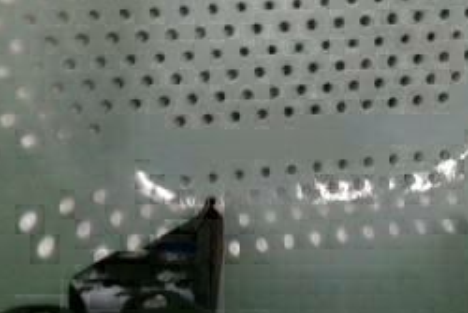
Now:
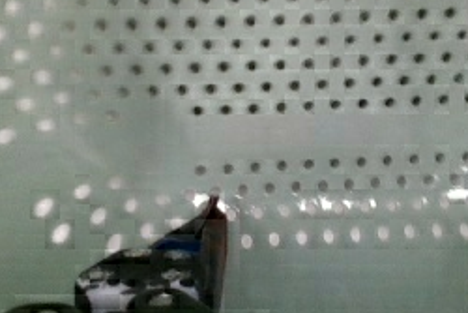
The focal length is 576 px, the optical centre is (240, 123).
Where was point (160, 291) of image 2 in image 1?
on the gripper
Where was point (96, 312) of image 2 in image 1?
on the gripper
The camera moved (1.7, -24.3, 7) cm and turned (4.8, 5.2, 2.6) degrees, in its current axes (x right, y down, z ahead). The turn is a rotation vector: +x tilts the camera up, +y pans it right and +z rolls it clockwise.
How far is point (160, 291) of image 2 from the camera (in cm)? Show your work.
Same point in image 1: it moves with the camera, so can't triangulate
Depth ≈ 10.6 cm
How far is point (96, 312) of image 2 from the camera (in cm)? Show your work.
Same point in image 1: it moves with the camera, so can't triangulate
Depth ≈ 10.6 cm
